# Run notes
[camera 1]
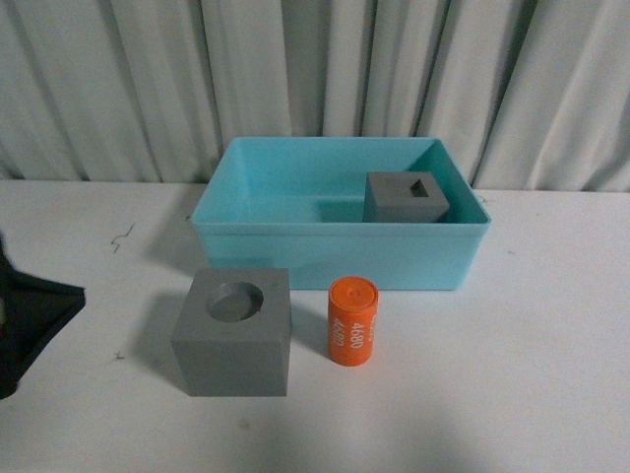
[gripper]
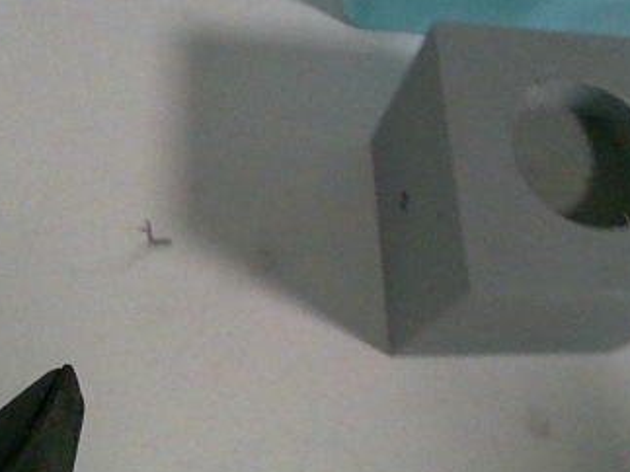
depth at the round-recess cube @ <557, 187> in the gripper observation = 0.244 m
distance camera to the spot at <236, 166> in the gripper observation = 0.302 m
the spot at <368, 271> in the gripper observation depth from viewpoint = 0.296 m
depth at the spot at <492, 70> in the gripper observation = 0.238 m
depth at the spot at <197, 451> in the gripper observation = 0.260 m
